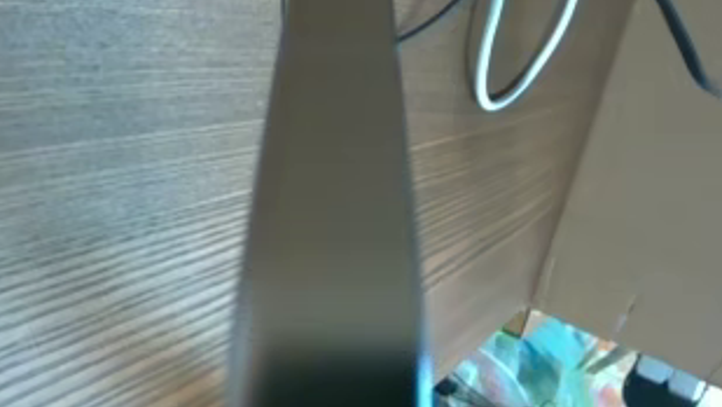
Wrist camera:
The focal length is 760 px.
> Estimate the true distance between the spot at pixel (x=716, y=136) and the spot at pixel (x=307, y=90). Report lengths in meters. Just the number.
0.851
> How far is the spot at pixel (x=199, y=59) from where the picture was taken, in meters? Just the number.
0.298
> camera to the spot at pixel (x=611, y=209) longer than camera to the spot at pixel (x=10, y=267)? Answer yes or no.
yes
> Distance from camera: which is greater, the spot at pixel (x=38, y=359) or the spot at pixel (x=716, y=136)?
spot at pixel (x=716, y=136)
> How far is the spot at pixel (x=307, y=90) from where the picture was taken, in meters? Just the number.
0.087
